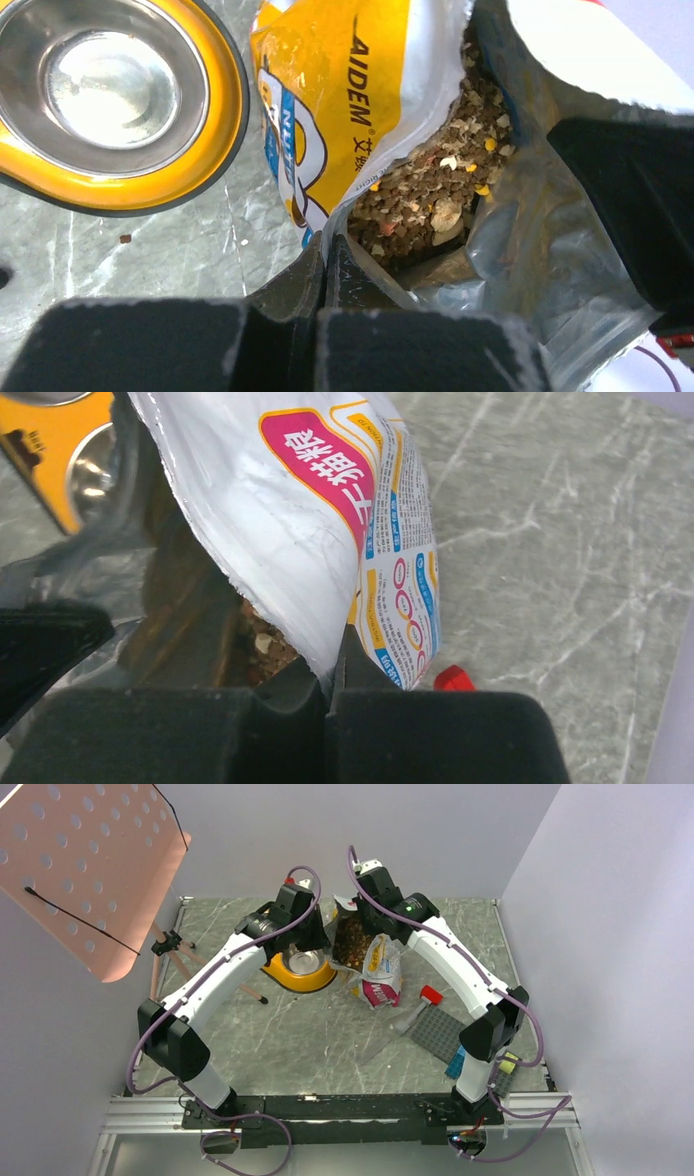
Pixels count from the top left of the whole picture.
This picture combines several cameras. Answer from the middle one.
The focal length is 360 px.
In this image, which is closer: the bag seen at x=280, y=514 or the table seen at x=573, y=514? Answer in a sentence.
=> The bag seen at x=280, y=514 and the table seen at x=573, y=514 differ in depth, and the closer of them is the bag.
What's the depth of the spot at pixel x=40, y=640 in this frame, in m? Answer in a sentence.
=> The camera is separated from the spot at pixel x=40, y=640 by 0.138 meters.
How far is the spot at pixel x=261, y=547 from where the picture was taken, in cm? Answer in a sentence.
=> In this image, the depth of the spot at pixel x=261, y=547 is roughly 11.3 centimeters.
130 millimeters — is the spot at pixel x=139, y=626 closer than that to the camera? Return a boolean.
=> False
